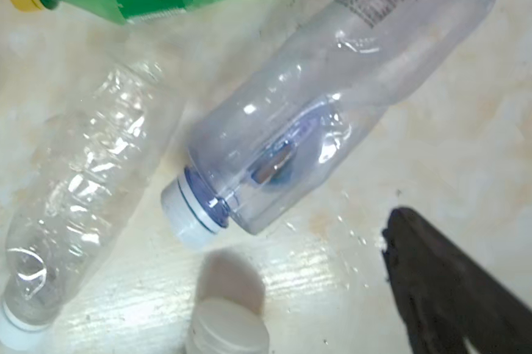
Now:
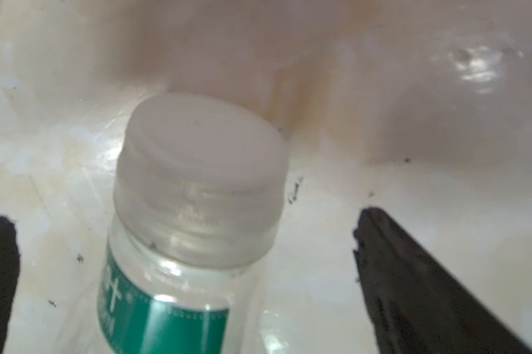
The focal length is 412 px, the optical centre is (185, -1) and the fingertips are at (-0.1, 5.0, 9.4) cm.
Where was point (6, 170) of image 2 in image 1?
[97, 347]
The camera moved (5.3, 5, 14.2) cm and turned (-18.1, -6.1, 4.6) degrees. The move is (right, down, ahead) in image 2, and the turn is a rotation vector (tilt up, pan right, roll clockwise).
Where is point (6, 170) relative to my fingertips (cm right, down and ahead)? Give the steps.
In image 1: (97, 347)
Lens distortion: small
With the camera's turn undone = (97, 347) rotated by (18.1, 6.1, -4.6) degrees = (172, 167)
Disparity in x = 172 − 6 = 166 px
Pixels from centre = 172 − 185 = -13 px
Depth = (focal length × move right − pixels from centre × move ahead) ÷ disparity = (412 × 5.3 − (-13) × 14.2) ÷ 166 = (2183.6 − (-184.6)) ÷ 166 = 2368.2 ÷ 166 = 14.3 cm
Right of the camera ≈ -6.2 cm
Down from the camera ≈ 5.6 cm
From the fingertips = (right, down, depth) − fingertips = (-6.2, 5.6, 14.3) − (-0.1, 5.0, 9.4) = (-6.1, 0.6, 4.9) cm
Is that point where the fingertips would close? no
